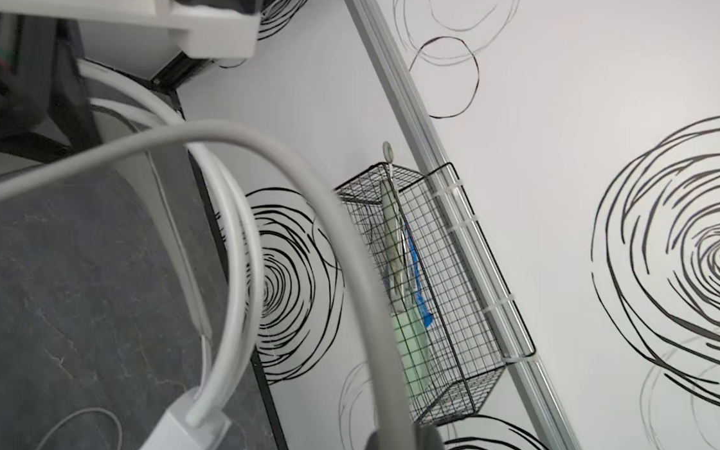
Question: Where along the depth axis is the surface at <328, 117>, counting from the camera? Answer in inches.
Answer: 29.4

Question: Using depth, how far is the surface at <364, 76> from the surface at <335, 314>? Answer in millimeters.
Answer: 374

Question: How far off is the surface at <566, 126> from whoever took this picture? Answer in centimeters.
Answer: 54.6

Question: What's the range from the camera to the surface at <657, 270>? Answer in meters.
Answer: 0.493

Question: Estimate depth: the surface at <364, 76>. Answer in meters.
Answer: 0.711

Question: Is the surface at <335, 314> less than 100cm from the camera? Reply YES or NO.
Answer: YES

